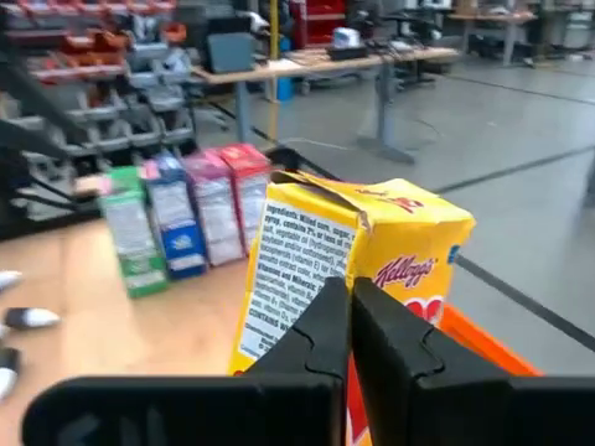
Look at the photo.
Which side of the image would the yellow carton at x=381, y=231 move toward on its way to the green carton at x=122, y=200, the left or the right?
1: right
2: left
2: left
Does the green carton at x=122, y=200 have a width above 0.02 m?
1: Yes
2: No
1: Yes
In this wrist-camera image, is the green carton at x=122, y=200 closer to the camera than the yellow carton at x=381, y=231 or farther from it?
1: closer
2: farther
2: farther
